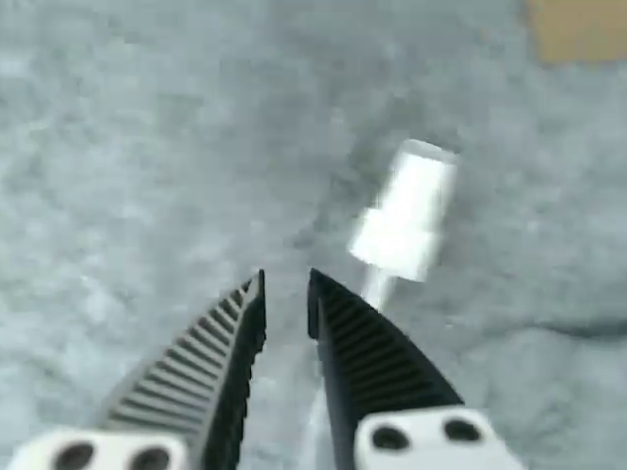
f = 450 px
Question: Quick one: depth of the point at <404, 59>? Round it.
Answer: Approximately 14 centimeters.

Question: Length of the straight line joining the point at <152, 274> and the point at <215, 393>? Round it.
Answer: Somewhere around 8 centimeters.

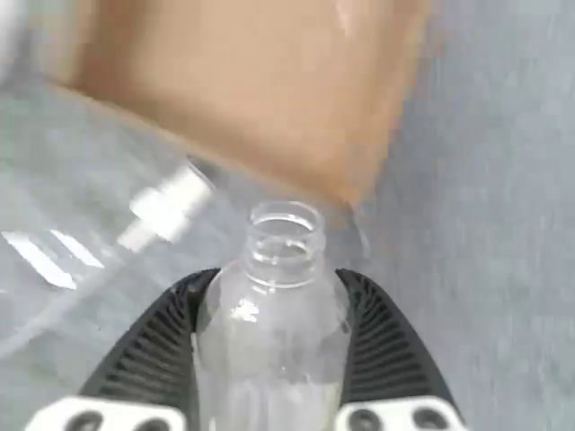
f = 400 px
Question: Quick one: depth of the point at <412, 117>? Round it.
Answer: Approximately 26 centimeters.

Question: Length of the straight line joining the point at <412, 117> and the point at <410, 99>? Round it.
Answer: Somewhere around 1 centimeter.

